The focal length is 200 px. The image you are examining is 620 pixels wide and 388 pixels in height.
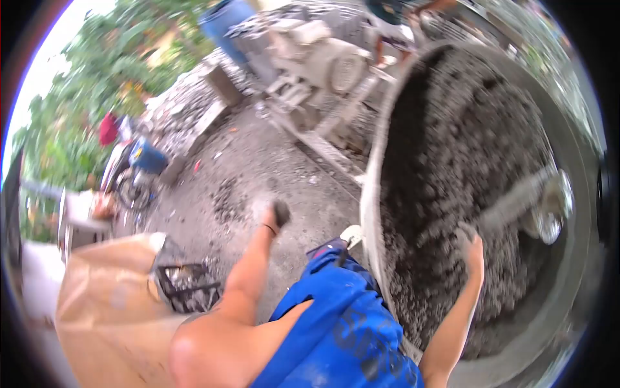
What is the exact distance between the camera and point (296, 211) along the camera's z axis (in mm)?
1585

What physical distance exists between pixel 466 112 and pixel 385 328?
0.592 m

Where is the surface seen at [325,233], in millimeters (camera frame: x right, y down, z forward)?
(139, 243, 1480)

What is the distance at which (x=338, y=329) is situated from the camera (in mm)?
195

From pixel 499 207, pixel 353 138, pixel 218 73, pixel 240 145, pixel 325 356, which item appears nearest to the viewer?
pixel 325 356

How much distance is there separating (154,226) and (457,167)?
290.8 centimetres

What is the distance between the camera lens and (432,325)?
0.499m

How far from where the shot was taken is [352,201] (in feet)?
4.827

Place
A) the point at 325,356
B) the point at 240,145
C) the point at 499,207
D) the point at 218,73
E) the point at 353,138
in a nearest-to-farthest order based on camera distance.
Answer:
the point at 325,356, the point at 499,207, the point at 353,138, the point at 218,73, the point at 240,145

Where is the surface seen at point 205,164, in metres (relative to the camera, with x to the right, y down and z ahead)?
(-1.093, -0.395, 1.944)

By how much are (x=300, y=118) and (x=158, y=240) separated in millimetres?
1019

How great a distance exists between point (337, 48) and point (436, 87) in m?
0.408

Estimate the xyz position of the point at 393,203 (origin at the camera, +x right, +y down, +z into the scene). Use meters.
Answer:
(0.276, 0.009, 0.598)

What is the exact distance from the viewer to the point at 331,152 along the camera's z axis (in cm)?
100.1

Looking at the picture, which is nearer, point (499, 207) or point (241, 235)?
point (499, 207)

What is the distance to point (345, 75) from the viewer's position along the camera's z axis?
0.738m

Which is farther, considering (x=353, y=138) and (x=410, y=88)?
(x=353, y=138)

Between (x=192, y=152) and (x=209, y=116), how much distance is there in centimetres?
44.7

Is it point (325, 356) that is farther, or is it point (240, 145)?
point (240, 145)

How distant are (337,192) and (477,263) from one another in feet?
4.030

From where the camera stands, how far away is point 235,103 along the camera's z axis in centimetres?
188.7

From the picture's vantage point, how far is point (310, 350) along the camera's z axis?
16.1cm

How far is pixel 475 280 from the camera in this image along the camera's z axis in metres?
0.300
